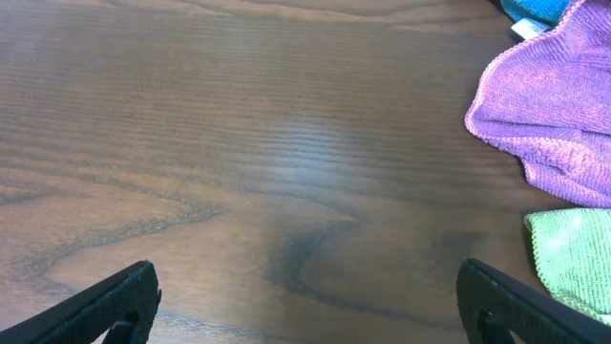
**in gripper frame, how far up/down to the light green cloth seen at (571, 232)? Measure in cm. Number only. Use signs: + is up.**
-3.4

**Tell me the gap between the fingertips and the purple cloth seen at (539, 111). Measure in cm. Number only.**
20.0

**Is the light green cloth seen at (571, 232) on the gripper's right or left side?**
right

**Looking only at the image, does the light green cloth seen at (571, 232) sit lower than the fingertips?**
no

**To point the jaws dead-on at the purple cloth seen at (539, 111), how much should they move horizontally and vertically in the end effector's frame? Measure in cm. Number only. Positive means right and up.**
15.3, 2.4

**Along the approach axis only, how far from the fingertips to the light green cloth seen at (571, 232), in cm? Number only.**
7.4

